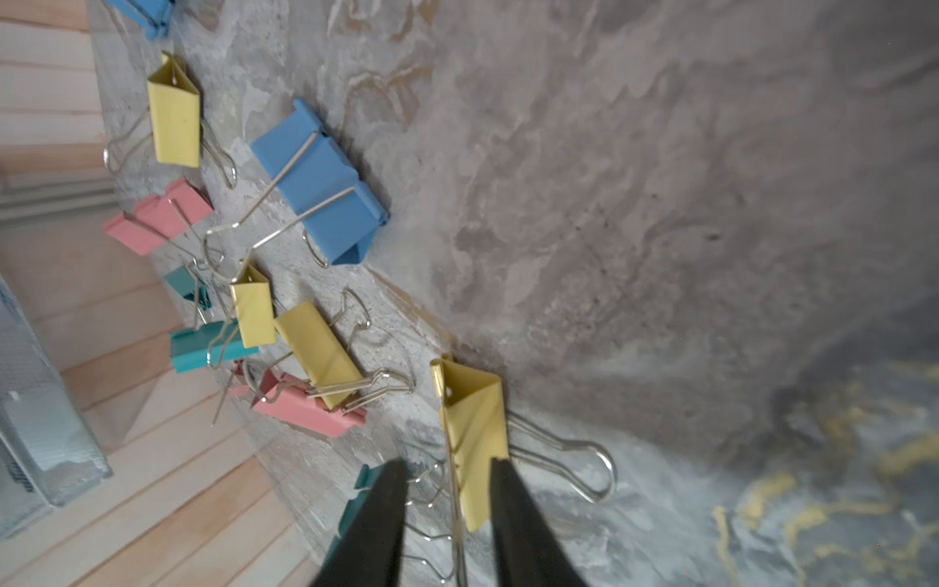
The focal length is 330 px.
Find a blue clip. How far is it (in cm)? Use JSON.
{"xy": [344, 225], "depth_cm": 10.9}
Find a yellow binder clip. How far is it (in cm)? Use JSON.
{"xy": [252, 288], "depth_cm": 19.6}
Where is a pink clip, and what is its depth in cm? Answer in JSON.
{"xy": [301, 410], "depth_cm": 16.1}
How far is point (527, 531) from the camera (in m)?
0.068
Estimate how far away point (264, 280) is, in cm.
19.8
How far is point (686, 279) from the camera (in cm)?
6.4
